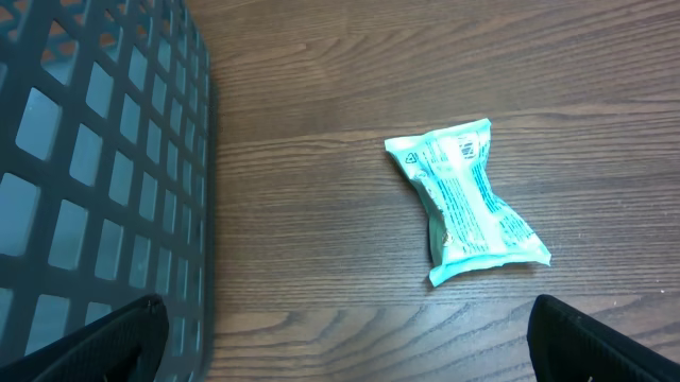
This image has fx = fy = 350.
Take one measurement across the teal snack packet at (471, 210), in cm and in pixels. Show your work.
Actual size ~ 11.4 cm
Edges: (443, 128), (490, 266)
Size in pixels = sqrt((490 - 443)**2 + (266 - 128)**2) = 146 px
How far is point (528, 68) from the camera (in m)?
0.325
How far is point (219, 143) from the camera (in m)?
0.345
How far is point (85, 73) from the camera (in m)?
0.153
